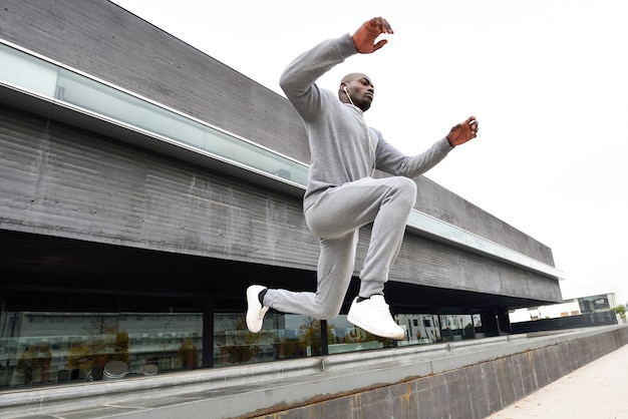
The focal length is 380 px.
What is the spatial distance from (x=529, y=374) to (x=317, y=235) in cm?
618

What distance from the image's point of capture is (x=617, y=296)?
6338cm

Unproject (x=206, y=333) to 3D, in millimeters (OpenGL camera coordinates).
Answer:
(-3667, -4212, -12867)

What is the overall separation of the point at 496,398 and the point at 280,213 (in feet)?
21.0

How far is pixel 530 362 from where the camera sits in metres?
6.53

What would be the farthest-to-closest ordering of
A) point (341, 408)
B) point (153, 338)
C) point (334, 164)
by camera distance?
point (153, 338)
point (341, 408)
point (334, 164)

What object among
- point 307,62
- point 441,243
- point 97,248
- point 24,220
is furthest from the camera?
point 441,243

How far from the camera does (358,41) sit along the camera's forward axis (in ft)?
5.57

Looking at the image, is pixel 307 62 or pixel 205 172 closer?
pixel 307 62

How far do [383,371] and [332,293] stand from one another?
4.36 ft

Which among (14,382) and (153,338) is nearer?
(14,382)

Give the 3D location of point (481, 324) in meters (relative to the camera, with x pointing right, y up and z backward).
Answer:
(15.08, -10.37, -34.16)

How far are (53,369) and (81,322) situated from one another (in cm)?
130

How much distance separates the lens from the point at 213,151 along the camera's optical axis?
8.17 metres

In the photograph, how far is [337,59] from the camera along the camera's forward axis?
1773mm

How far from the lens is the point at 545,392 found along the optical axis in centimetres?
648

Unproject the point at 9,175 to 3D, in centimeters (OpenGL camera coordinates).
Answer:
(-474, 52, -589)

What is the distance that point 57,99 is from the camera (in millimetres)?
6070

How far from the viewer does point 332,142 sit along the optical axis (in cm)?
216

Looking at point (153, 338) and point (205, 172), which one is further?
point (153, 338)

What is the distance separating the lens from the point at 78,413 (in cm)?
214

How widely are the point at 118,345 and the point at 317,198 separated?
37.9ft

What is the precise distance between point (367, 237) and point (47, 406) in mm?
9311
